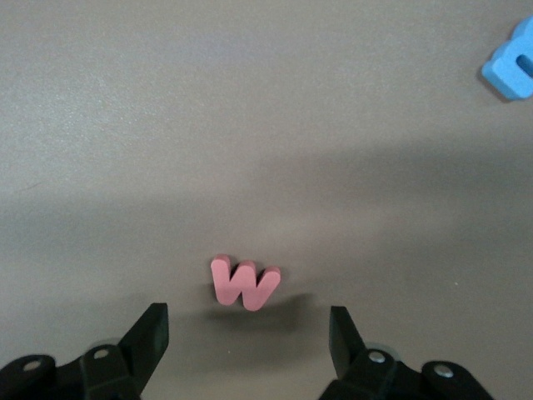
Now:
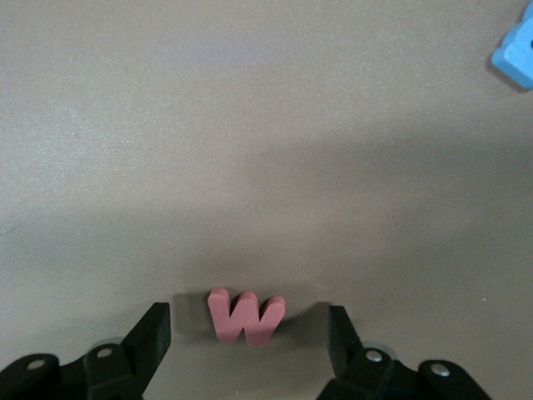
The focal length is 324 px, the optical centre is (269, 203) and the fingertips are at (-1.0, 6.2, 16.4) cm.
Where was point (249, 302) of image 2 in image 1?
[248, 269]
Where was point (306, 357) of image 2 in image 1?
[301, 333]
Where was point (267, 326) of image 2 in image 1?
[263, 291]
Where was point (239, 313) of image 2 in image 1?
[238, 279]
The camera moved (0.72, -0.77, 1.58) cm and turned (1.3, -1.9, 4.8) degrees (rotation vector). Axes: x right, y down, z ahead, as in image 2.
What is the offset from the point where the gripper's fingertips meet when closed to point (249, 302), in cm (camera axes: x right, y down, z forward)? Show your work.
Same point in image 1: (248, 269)
Lens distortion: small
With the camera's turn undone = (248, 269) rotated by (-1.3, 1.9, -4.8) degrees = (265, 278)
Shift in y = 278 − 302 = -24 px
Pixels from centre = 278 − 203 = 75 px
Depth = (focal length × move down − pixels from centre × move ahead) ÷ shift = (324 × (-0.77) − 75 × 1.58) ÷ (-24) = (-249.48 − 118.5) ÷ (-24) = -367.98 ÷ (-24) = 15.3 cm
Right of the camera = (x − centre x) × depth ÷ focal length = (249 − 269) × 15.3 ÷ 324 = -0.9 cm
Down from the camera = (y − centre y) × depth ÷ focal length = (302 − 203) × 15.3 ÷ 324 = 4.7 cm
From the fingertips = (right, down, depth) − fingertips = (-0.9, 4.7, 15.3) − (-1.0, 6.2, 16.4) = (0.1, -1.5, -1.1) cm
Is that point where the fingertips would close? maybe
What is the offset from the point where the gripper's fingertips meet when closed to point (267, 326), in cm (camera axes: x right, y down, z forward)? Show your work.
Same point in image 1: (263, 291)
Lens distortion: small
With the camera's turn undone = (263, 291) rotated by (-1.3, 1.9, -4.8) degrees = (281, 299)
Shift in y = 299 − 326 = -27 px
Pixels from centre = 299 − 203 = 96 px
Depth = (focal length × move down − pixels from centre × move ahead) ÷ shift = (324 × (-0.77) − 96 × 1.58) ÷ (-27) = (-249.48 − 151.68) ÷ (-27) = -401.16 ÷ (-27) = 14.9 cm
Right of the camera = (x − centre x) × depth ÷ focal length = (267 − 269) × 14.9 ÷ 324 = -0.1 cm
Down from the camera = (y − centre y) × depth ÷ focal length = (326 − 203) × 14.9 ÷ 324 = 5.7 cm
From the fingertips = (right, down, depth) − fingertips = (-0.1, 5.7, 14.9) − (-1.0, 6.2, 16.4) = (0.9, -0.5, -1.5) cm
Is that point where the fingertips would close? yes
